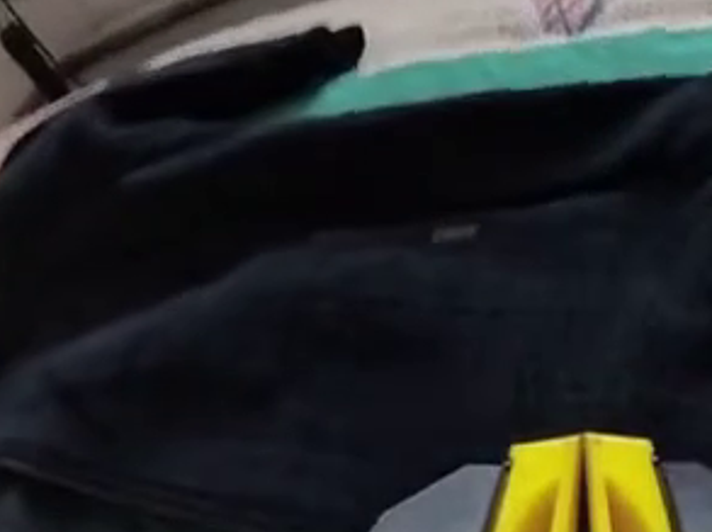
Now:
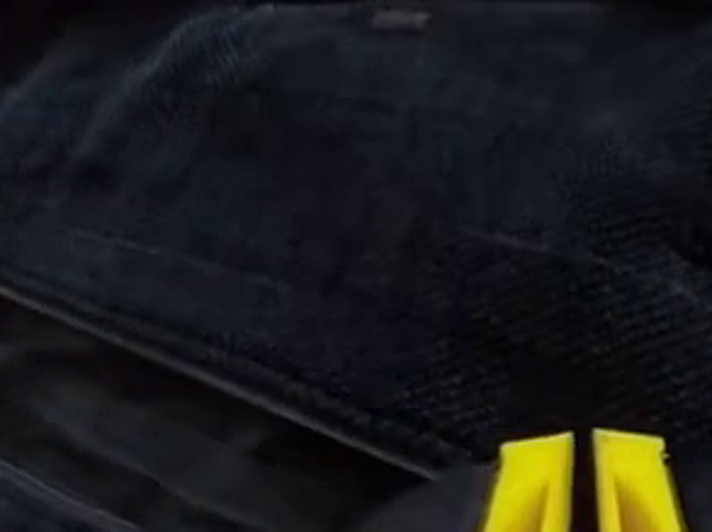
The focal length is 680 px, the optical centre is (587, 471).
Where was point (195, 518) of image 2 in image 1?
out of view
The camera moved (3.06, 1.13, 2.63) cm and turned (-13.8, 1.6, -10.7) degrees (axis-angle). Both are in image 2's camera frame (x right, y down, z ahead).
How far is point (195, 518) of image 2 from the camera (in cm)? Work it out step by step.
In image 1: out of view, so can't triangulate
Depth ≈ 21.4 cm
